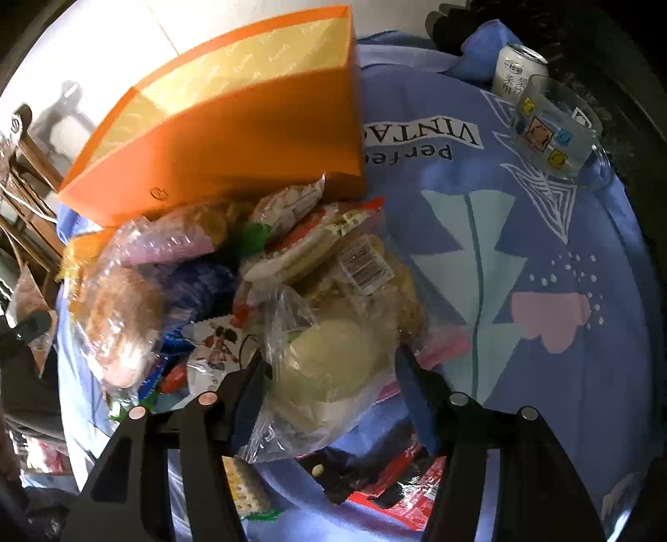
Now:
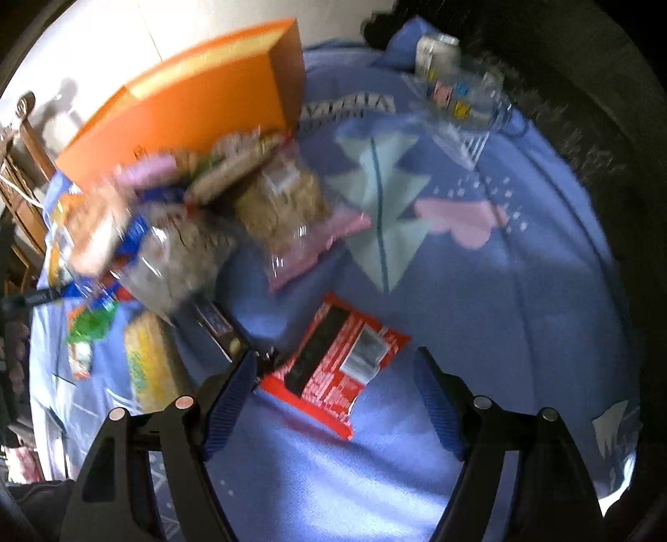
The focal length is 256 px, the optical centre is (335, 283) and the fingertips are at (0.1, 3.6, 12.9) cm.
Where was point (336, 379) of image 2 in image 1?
[419, 502]
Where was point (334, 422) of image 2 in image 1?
[410, 524]
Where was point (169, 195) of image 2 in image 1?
[207, 275]
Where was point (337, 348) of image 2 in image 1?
[425, 481]
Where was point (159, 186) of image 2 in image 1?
[191, 259]
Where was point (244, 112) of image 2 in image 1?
[301, 148]
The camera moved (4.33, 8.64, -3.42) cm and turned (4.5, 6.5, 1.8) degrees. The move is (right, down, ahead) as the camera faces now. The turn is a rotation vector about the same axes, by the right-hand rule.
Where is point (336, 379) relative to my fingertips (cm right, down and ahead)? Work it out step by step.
Match in image 1: (419, 502)
Lens distortion: too large to triangulate
Depth ≈ 13.4 cm
Right of the camera ≈ 0.1 cm
Down from the camera ≈ 5.3 cm
From the fingertips = (right, down, depth) - fingertips = (0.1, 5.3, 13.4) - (0.1, 3.6, 12.9) = (0.0, 1.7, 0.5) cm
Between the fingers? maybe
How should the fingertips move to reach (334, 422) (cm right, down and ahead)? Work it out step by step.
Match in image 1: (410, 524)
Lens distortion: too large to triangulate
Depth ≈ 13.5 cm
Right of the camera ≈ 0.0 cm
Down from the camera ≈ 8.2 cm
From the fingertips = (right, down, depth) - fingertips = (0.0, 8.2, 13.5) - (0.1, 3.6, 12.9) = (-0.1, 4.6, 0.6) cm
Between the fingers? no
